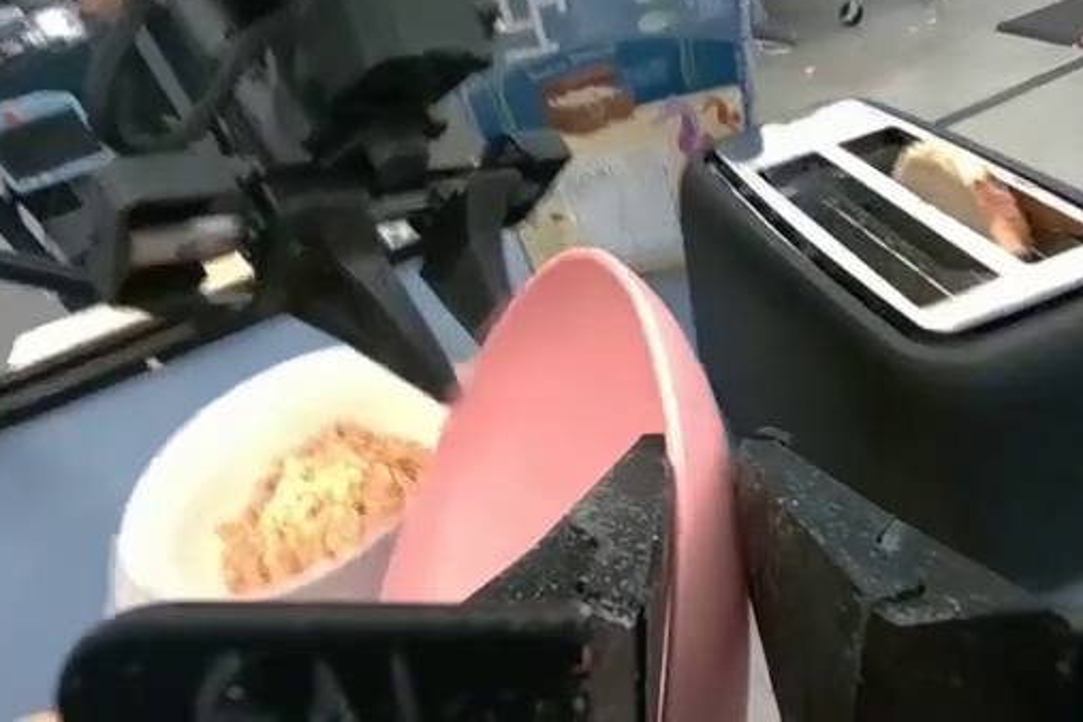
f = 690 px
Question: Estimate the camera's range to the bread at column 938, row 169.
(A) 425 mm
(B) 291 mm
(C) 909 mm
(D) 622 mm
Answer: B

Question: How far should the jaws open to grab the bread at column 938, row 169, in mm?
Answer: 23 mm

